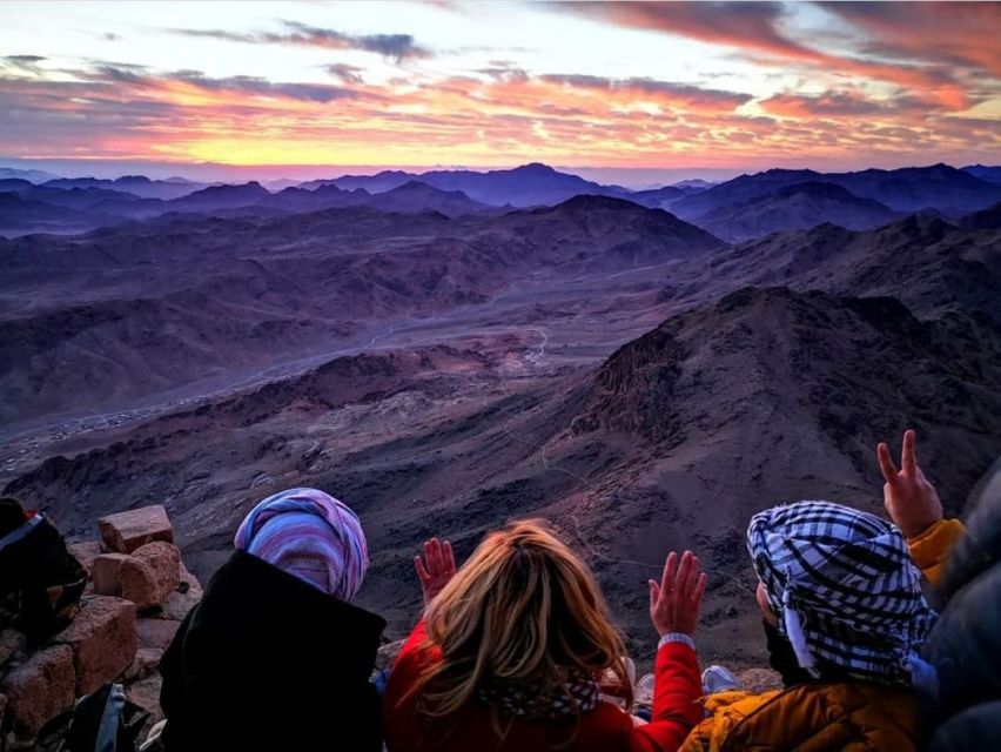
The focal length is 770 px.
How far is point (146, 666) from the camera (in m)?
4.34
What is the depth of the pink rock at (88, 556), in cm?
607.0
